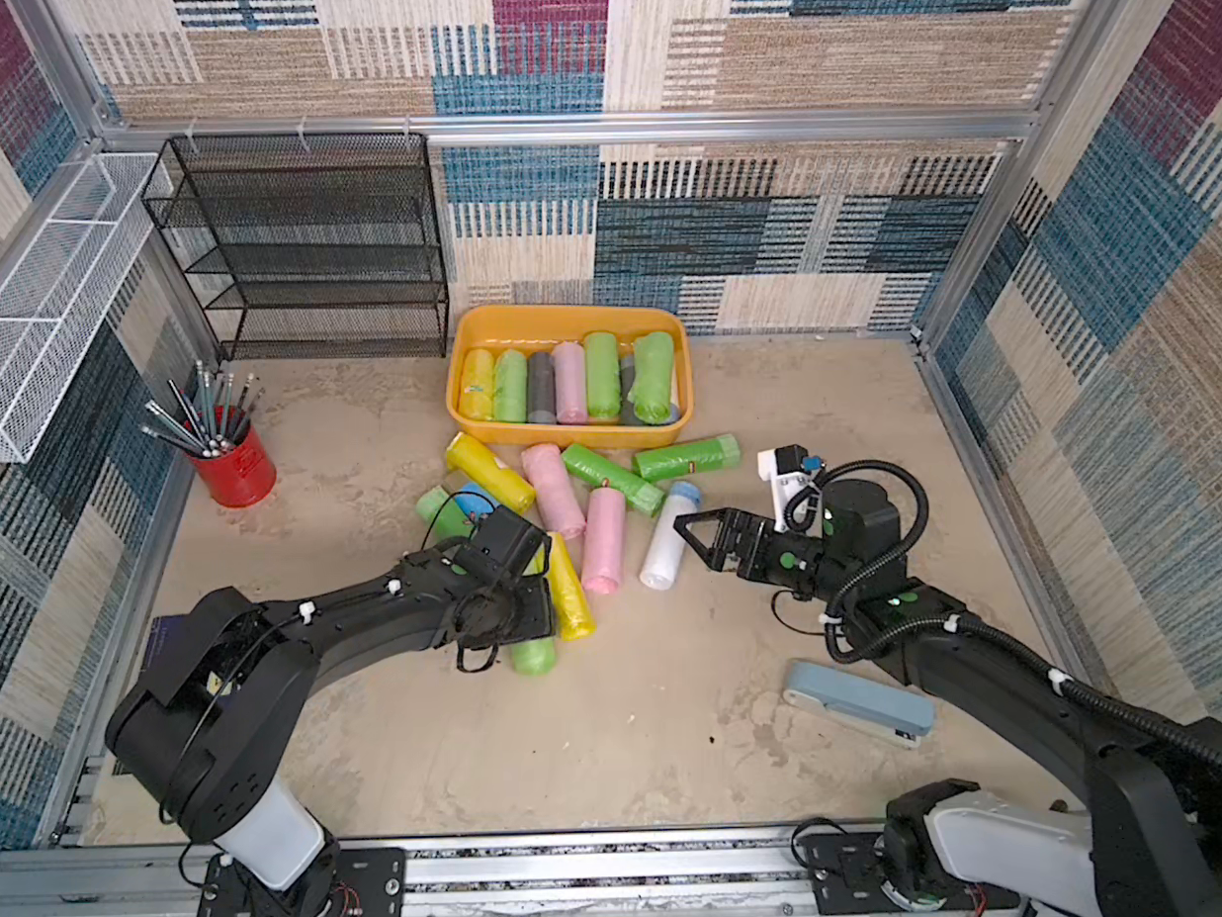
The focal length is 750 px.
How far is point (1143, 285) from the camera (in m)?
0.82
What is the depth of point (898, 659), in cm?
62.5
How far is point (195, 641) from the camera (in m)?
0.48
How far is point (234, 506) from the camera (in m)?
1.04
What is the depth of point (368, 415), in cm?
115.0
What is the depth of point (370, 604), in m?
0.57
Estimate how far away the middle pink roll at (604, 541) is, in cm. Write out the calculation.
Actual size ≈ 13.8 cm
Edges: (604, 489), (604, 593)
Size in pixels = 593 − 489 = 104 px
Depth = focal length × actual size / size in pixels = 750 × 13.8 / 104 = 99.5 cm
